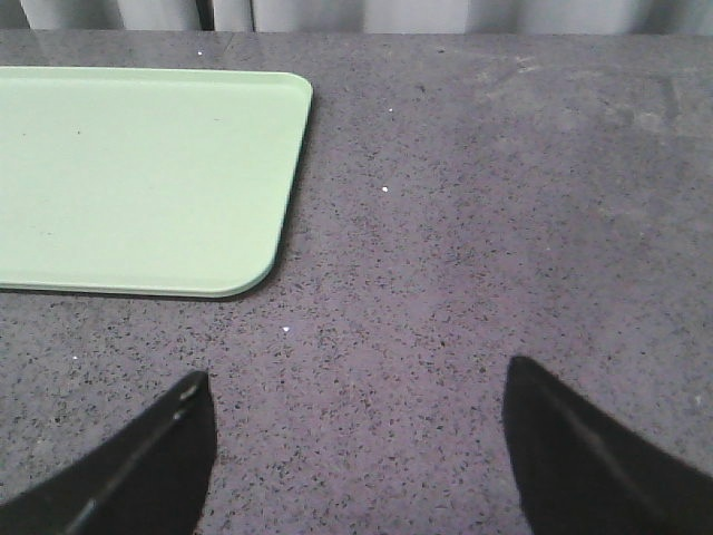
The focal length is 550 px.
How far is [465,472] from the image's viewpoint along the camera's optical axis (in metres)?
0.272

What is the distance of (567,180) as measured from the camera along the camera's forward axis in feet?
1.381

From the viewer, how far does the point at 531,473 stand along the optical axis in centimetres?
10.0

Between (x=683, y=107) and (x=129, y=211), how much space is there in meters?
0.469

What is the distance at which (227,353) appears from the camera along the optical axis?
0.321 metres

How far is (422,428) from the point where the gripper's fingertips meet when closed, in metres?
0.183

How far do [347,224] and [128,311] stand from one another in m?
0.155

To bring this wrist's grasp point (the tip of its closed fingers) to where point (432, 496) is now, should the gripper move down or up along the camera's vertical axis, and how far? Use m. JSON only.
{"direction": "down", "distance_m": 0.084}

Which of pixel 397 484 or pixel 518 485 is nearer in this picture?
pixel 518 485

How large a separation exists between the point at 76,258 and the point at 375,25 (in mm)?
402

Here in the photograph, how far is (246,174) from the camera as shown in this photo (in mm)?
430

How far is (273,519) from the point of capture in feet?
0.848

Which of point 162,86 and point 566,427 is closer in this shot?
point 566,427

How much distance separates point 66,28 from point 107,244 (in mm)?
389

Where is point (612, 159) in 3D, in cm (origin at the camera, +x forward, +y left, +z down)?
(43.6, -20.4, -7.5)

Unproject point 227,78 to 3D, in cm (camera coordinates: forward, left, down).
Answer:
(52.1, 11.9, -16.6)

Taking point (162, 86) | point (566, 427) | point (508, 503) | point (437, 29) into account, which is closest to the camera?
point (566, 427)

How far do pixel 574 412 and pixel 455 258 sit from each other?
283mm

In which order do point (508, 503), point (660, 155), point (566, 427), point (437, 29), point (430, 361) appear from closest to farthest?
point (566, 427) < point (508, 503) < point (430, 361) < point (660, 155) < point (437, 29)

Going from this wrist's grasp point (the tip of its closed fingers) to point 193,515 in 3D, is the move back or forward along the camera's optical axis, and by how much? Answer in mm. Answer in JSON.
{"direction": "back", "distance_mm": 18}

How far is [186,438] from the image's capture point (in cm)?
9.5

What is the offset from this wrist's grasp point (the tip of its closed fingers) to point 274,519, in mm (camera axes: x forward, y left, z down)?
(142, 40, 92)

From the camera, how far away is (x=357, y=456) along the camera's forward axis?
0.278 metres

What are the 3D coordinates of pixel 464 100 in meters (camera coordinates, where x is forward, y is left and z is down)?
(0.500, -0.101, -0.140)

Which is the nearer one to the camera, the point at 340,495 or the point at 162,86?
the point at 340,495

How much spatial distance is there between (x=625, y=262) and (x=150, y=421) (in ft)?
1.133

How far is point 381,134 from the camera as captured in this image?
0.467 m
